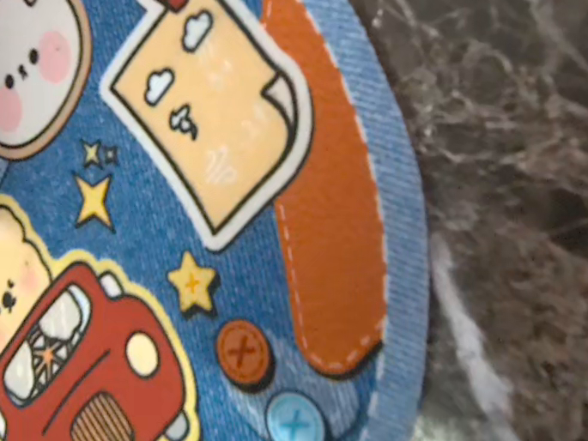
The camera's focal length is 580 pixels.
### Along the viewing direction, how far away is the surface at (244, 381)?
approximately 0.13 m

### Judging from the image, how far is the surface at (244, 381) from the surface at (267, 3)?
approximately 0.07 m

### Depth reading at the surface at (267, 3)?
approximately 0.11 m

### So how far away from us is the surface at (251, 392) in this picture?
approximately 0.13 m

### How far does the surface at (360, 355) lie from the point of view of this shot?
approximately 0.12 m

